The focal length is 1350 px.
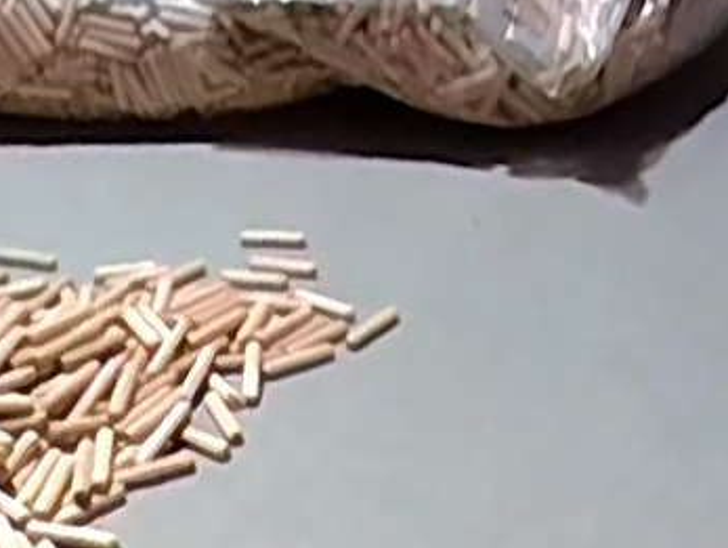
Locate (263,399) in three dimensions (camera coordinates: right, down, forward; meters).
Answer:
(-0.037, 0.046, 0.496)

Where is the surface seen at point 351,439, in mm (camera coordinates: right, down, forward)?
(-4, 58, 471)

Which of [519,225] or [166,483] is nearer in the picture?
[166,483]

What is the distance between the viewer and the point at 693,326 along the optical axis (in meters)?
0.542

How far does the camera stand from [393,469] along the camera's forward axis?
45.8cm

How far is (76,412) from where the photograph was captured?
47.3cm

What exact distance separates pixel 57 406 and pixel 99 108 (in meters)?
0.291

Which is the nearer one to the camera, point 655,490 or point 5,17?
point 655,490

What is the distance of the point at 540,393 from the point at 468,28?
0.242 meters

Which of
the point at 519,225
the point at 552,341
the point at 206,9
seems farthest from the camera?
the point at 206,9

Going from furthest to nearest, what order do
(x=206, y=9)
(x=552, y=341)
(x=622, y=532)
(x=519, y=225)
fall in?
1. (x=206, y=9)
2. (x=519, y=225)
3. (x=552, y=341)
4. (x=622, y=532)

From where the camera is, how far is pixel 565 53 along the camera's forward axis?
65.3 centimetres

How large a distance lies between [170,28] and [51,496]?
34.6cm

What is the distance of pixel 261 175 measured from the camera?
0.664 m

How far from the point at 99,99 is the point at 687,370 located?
36.5cm

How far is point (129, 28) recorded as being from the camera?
0.715 metres

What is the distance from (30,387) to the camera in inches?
18.66

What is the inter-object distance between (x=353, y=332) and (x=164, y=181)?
0.179 metres

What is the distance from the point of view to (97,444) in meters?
0.461

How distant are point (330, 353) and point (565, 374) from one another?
9.1 cm

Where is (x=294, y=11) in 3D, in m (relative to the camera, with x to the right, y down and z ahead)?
(-0.035, -0.131, 0.683)

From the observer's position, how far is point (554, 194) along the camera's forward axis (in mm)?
638
